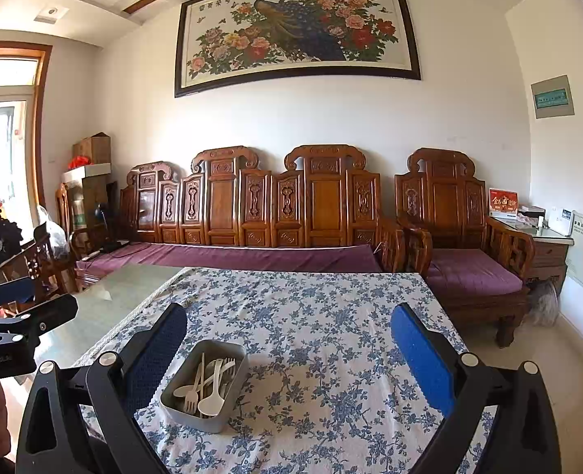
Compared with the spot at (x=107, y=84), is the spot at (x=449, y=84) closer to the camera?
yes
Distance of the spot at (x=341, y=279) relative to the spot at (x=107, y=84) in m?
2.72
Estimate, in the real 3D scene, the distance from the spot at (x=243, y=204) to the spot at (x=384, y=256). Report lengths in m.
0.97
What depth does the camera see the spot at (x=341, y=279) at in m?
0.91
Straight-line distance, the spot at (x=449, y=84) to the spot at (x=391, y=85) in m?
0.46
Of the spot at (x=246, y=260) and the spot at (x=243, y=204), which has the smaller depth?
spot at (x=246, y=260)
Find the distance between the spot at (x=384, y=256) and the camera. Report lengths in m.
1.26
